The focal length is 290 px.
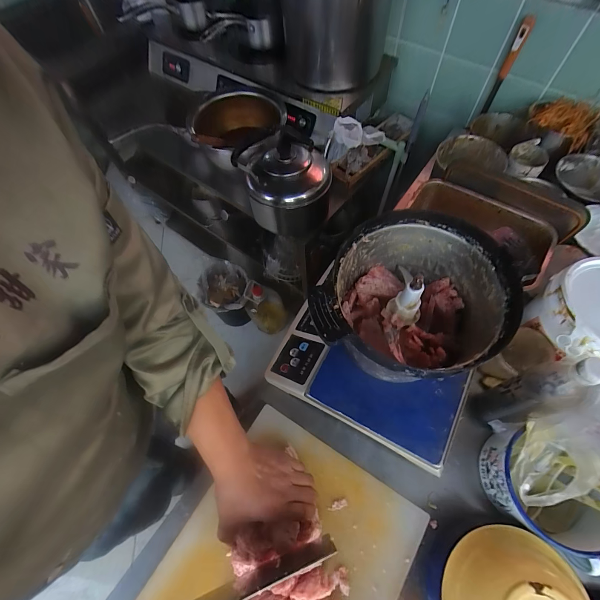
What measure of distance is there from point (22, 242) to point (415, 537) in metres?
0.589

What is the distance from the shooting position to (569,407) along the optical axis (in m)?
0.372

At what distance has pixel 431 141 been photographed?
108.8cm

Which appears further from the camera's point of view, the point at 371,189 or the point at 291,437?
the point at 371,189

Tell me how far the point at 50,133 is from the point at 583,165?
961mm

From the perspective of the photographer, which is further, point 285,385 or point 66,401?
point 285,385

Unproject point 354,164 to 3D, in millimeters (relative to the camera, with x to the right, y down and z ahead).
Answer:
(160, -383, 853)

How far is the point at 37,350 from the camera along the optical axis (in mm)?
164

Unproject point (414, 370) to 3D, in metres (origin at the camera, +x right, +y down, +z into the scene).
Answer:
(0.125, 0.077, 0.310)

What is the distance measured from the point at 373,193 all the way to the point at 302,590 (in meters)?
1.005

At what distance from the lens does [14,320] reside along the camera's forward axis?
15.9 centimetres

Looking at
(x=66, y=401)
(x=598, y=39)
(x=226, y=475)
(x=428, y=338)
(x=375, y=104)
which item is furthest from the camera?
(x=375, y=104)

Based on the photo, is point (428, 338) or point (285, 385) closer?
point (428, 338)

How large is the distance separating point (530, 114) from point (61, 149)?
2.986ft

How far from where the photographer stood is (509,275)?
0.354 metres

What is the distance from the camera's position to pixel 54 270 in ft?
0.593

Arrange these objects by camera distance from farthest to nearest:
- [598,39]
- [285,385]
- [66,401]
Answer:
[598,39], [285,385], [66,401]

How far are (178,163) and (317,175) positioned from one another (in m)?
0.579

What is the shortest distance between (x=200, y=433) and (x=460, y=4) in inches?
36.53

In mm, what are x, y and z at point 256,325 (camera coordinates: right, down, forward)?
(-208, 131, 1432)

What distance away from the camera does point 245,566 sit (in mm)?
390

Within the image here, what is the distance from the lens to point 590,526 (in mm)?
417

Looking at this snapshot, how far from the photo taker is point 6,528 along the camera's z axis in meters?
0.172
